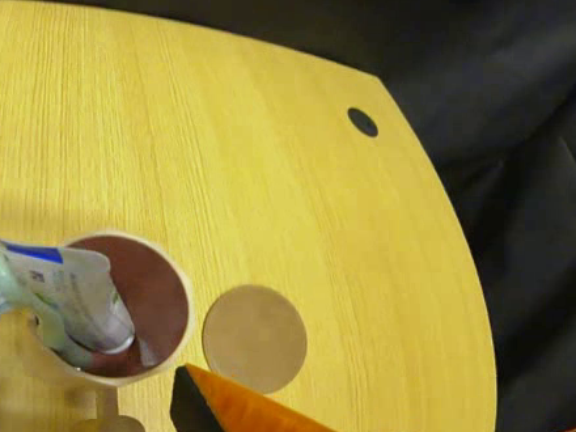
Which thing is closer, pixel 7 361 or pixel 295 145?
pixel 7 361

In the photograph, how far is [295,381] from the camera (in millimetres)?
302

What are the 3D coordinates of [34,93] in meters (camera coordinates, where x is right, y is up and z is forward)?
(-0.208, 0.124, 0.297)

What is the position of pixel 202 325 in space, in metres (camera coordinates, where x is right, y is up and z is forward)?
(-0.055, -0.086, 0.279)

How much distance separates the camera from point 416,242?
48.4 centimetres

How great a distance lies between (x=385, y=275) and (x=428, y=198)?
18.7cm

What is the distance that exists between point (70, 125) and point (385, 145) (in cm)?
40.5

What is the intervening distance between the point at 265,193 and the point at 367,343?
0.587ft

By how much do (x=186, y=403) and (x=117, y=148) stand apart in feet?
0.821

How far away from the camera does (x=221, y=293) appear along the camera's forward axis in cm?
30.1

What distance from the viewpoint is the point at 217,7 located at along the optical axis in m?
0.454

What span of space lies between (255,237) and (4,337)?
0.692 feet

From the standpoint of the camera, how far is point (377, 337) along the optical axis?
37.5 cm

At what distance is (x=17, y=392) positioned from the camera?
7.35 inches

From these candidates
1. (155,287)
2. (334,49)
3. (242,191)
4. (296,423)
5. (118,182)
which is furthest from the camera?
(334,49)

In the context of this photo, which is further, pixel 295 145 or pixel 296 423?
pixel 295 145

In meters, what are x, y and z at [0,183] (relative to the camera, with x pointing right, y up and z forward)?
(-0.197, 0.026, 0.240)

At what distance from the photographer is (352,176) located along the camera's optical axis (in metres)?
0.473

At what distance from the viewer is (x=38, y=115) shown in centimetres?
28.8

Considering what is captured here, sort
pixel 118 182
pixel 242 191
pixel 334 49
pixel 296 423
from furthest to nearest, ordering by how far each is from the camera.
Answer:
pixel 334 49 → pixel 242 191 → pixel 118 182 → pixel 296 423

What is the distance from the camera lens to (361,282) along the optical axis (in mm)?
394

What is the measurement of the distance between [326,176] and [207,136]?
138mm
